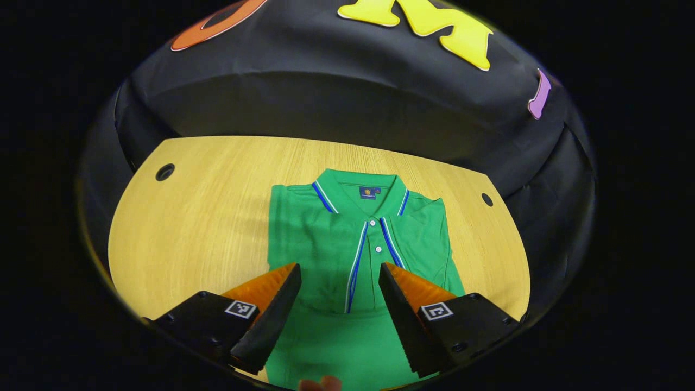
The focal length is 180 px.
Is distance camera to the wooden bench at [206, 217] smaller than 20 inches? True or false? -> True.
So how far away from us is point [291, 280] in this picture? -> 4.6 inches.
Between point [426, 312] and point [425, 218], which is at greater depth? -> Point [425, 218].
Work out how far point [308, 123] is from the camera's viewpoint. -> 13.0 inches.
